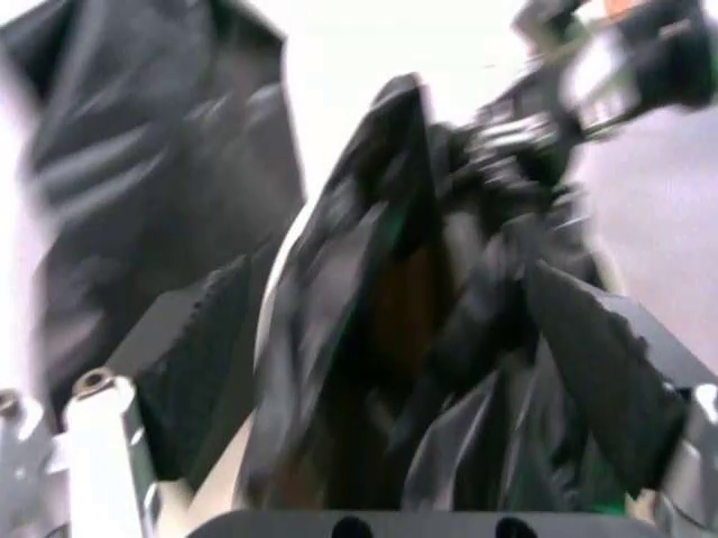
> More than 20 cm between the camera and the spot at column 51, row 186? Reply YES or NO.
YES
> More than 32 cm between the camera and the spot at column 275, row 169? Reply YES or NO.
YES
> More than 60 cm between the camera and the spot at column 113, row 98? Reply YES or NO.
NO
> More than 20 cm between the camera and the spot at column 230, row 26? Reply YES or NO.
YES
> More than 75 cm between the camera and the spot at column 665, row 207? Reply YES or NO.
NO
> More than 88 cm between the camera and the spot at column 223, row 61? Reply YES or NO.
NO
